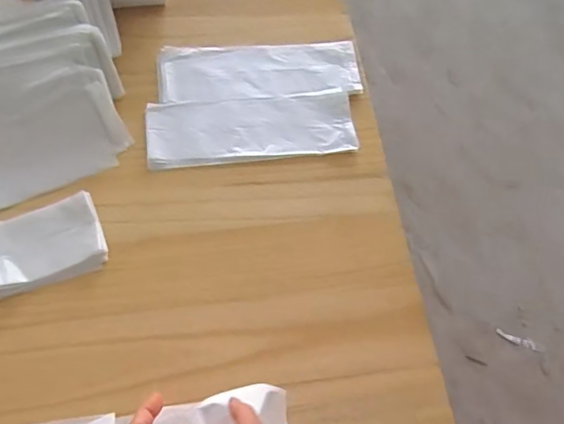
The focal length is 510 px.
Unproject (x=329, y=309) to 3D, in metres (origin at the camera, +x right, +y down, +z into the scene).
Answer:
(0.046, 0.099, 0.531)

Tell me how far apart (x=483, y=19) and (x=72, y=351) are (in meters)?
1.27

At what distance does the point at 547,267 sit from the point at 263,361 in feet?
2.51

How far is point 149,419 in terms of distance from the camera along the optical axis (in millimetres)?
413

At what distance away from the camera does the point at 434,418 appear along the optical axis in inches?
19.54

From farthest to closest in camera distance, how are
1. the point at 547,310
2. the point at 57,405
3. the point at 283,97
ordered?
1. the point at 547,310
2. the point at 283,97
3. the point at 57,405

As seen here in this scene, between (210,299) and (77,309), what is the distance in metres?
0.14

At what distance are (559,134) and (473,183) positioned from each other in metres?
0.25

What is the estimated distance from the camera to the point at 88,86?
0.55 meters

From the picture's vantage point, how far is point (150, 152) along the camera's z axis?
22.81 inches

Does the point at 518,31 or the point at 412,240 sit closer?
the point at 412,240

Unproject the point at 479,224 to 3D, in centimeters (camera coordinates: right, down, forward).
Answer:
(41.4, 2.6, 113.5)

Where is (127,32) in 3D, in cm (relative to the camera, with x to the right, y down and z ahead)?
(-20.2, -23.4, 65.2)

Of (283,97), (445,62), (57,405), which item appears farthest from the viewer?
(445,62)

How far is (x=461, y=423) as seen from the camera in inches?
36.97

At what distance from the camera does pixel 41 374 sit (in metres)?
0.48

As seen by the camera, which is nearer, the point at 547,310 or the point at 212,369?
the point at 212,369

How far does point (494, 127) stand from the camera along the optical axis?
123.1 cm

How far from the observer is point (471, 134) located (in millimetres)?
1210

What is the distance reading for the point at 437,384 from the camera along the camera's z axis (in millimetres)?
506

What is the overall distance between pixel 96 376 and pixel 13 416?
0.268ft

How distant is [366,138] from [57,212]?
1.190 ft

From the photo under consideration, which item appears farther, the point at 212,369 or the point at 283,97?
the point at 283,97
